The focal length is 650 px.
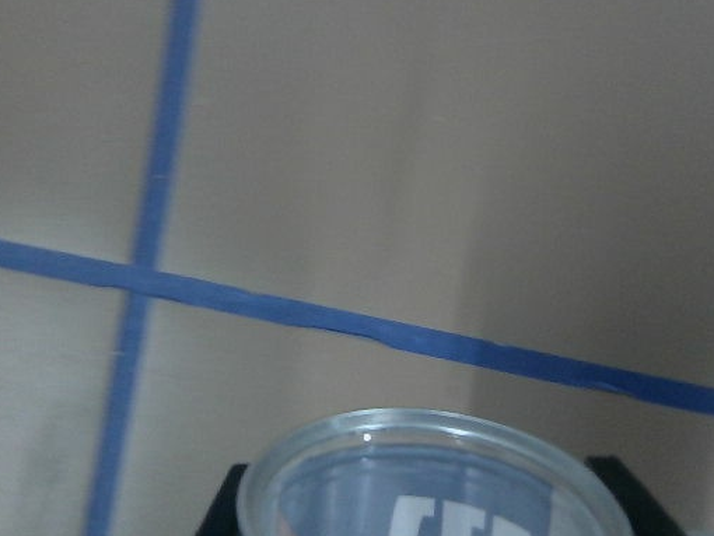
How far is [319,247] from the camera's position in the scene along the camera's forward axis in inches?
9.16

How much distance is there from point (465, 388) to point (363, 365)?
38mm

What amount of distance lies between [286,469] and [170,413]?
0.335 ft

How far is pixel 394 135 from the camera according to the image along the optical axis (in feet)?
0.750

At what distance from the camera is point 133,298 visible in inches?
9.28

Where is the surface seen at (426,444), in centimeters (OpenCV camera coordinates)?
(1.8, 4.5, 16.8)

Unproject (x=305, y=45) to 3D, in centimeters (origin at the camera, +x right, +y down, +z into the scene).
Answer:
(-1.8, -7.8, 22.7)

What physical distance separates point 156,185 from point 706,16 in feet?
0.665

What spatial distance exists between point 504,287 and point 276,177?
0.297ft

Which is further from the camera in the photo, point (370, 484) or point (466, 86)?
point (466, 86)

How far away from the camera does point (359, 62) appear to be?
227 millimetres

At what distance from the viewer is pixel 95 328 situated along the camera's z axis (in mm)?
237

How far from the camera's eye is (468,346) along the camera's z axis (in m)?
0.234

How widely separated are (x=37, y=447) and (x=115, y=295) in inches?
2.49

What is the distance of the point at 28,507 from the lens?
24.3 centimetres

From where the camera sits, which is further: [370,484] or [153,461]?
[153,461]

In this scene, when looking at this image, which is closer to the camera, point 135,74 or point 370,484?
point 370,484

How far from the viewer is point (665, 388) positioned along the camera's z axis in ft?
0.764

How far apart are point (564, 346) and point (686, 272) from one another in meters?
0.051

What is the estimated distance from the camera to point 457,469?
16.1cm

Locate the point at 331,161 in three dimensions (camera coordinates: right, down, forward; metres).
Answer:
(-0.009, -0.038, 0.230)
